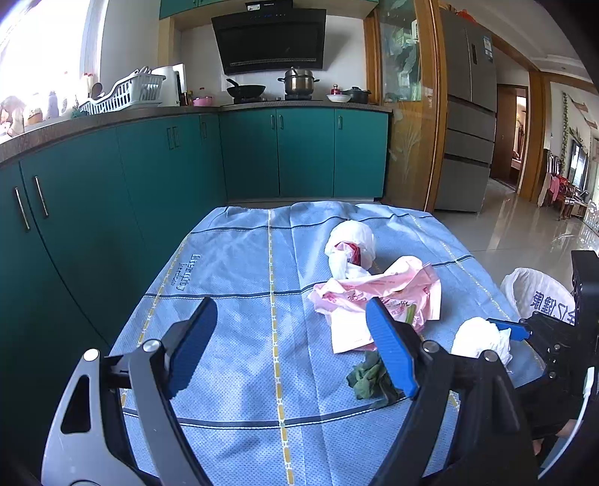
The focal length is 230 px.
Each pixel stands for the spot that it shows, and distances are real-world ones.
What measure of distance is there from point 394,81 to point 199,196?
1.60 meters

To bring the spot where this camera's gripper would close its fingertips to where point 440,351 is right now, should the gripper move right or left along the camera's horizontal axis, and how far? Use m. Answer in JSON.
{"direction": "right", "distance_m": 0.056}

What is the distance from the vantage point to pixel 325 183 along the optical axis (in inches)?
68.04

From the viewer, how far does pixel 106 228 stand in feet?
1.65

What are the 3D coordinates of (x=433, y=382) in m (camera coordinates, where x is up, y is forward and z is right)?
(-0.044, 0.051, 0.045)

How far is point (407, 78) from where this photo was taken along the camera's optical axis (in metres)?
1.10

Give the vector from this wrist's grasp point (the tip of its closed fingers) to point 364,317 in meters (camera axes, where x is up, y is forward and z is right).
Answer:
(-0.038, 0.071, 0.070)

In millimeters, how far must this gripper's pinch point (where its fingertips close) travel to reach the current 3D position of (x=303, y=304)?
139

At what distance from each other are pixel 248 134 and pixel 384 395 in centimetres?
169.3

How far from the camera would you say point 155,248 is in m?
0.78

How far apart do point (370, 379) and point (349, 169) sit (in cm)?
170.1

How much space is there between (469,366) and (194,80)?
8.028ft

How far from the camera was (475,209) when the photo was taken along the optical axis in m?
1.62

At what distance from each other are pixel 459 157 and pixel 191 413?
2.08 meters

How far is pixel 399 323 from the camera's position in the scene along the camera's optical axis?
8.8cm

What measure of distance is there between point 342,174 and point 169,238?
1.31 meters

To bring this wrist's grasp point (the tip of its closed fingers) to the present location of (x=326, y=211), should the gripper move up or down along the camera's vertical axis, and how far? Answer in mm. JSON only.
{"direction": "up", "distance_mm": 93}

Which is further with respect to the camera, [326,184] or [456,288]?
[326,184]

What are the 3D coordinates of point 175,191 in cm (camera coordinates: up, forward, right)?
(22.1, 94.0, -52.4)

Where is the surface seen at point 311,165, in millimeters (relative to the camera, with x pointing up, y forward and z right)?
(562, 1650, 157)

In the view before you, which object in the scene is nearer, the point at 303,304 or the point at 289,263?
the point at 303,304

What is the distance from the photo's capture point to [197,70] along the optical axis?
63.34 inches

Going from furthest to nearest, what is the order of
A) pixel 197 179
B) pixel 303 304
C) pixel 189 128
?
pixel 197 179, pixel 189 128, pixel 303 304

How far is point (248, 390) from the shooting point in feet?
0.55

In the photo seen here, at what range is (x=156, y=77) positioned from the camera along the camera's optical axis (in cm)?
68.1

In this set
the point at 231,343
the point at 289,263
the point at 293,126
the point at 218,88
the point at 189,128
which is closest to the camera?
the point at 231,343
